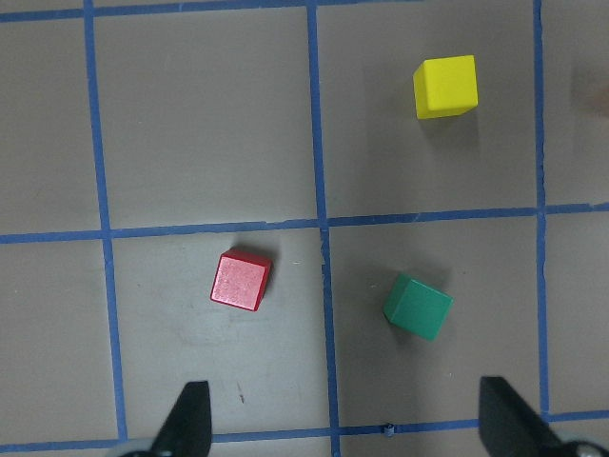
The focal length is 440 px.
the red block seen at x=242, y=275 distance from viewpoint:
43.8 centimetres.
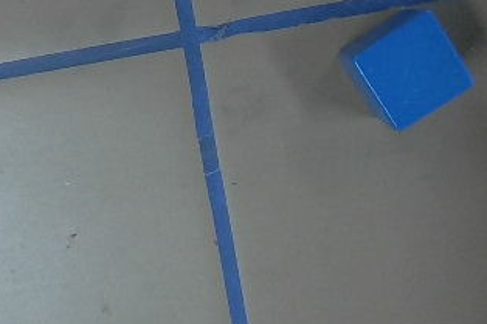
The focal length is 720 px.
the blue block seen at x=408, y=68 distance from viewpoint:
38.6 centimetres.
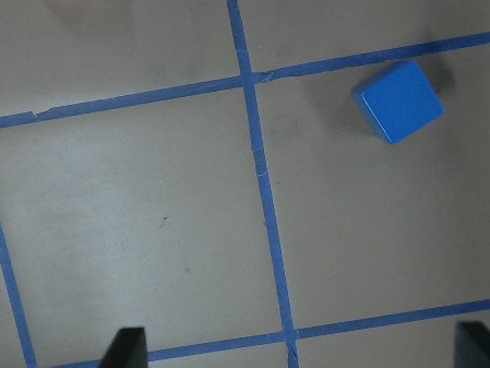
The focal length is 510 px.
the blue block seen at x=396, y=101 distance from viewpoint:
39.1 centimetres.
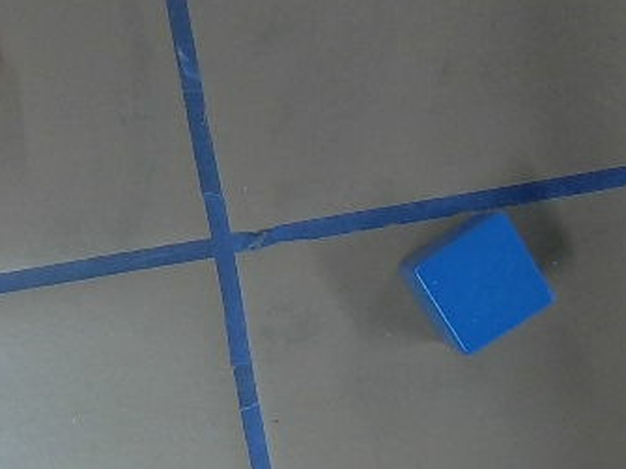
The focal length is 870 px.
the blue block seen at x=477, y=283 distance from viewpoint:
39.7 centimetres.
